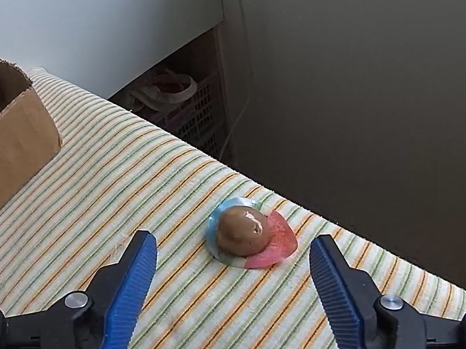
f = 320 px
Is the cardboard box located at (20, 140) positioned on the right or on the left of the brown round sweet, as seen in the image? left
Quick one: the brown round sweet wider than 0.01 m? Yes.
Relative to where the brown round sweet is in the frame, is the cardboard box located at (20, 140) up or down? up
